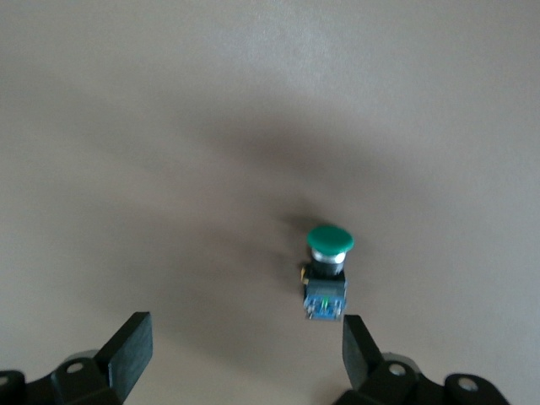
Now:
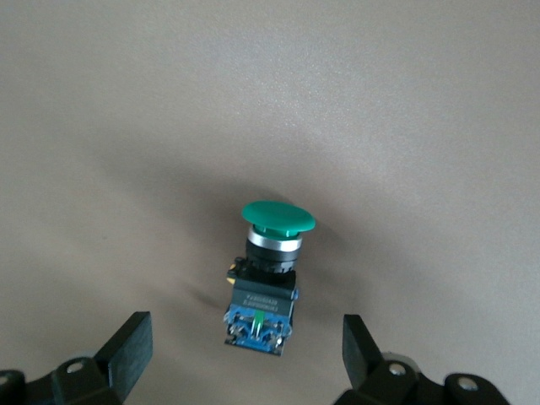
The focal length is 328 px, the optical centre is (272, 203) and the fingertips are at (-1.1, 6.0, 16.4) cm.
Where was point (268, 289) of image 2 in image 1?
[329, 283]
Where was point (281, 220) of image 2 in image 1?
[332, 246]
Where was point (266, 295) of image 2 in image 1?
[328, 287]
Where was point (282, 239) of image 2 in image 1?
[334, 255]
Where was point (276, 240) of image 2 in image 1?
[330, 256]
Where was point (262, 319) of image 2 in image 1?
[327, 300]
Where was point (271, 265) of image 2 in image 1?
[329, 271]
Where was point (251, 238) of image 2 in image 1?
[314, 256]
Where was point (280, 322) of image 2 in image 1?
[338, 301]
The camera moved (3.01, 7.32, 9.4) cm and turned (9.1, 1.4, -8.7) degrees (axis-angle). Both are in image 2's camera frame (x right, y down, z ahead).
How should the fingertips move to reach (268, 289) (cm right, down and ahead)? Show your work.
In image 1: (329, 283)
Lens distortion: small
With the camera's turn undone = (329, 283) rotated by (-9.1, -1.4, 8.7) degrees = (306, 348)
Parallax in y = 348 - 289 = 59 px
Pixels from centre = 348 - 203 = 145 px
Depth = (focal length * move down - pixels from centre * move ahead) / parallax = (328 * 7.32 - 145 * 9.4) / 59 = (2400.96 - 1363) / 59 = 1037.96 / 59 = 17.6 cm
Right of the camera = (x - centre x) * depth / focal length = (268 - 272) * 17.6 / 328 = -0.2 cm
Down from the camera = (y - centre y) * depth / focal length = (289 - 203) * 17.6 / 328 = 4.6 cm
From the fingertips = (right, down, depth) - fingertips = (-0.2, 4.6, 17.6) - (-1.1, 6.0, 16.4) = (0.9, -1.4, 1.2) cm
Would the fingertips close on that exact spot? maybe
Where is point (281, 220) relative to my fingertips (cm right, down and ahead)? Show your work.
In image 1: (332, 246)
Lens distortion: small
With the camera's turn undone = (332, 246) rotated by (-9.1, -1.4, 8.7) degrees = (314, 309)
Parallax in y = 309 - 220 = 89 px
Pixels from centre = 309 - 203 = 106 px
Depth = (focal length * move down - pixels from centre * move ahead) / parallax = (328 * 7.32 - 106 * 9.4) / 89 = (2400.96 - 996.4) / 89 = 1404.56 / 89 = 15.8 cm
Right of the camera = (x - centre x) * depth / focal length = (281 - 272) * 15.8 / 328 = 0.4 cm
Down from the camera = (y - centre y) * depth / focal length = (220 - 203) * 15.8 / 328 = 0.8 cm
From the fingertips = (right, down, depth) - fingertips = (0.4, 0.8, 15.8) - (-1.1, 6.0, 16.4) = (1.5, -5.2, -0.6) cm
Would the fingertips close on that exact spot? no
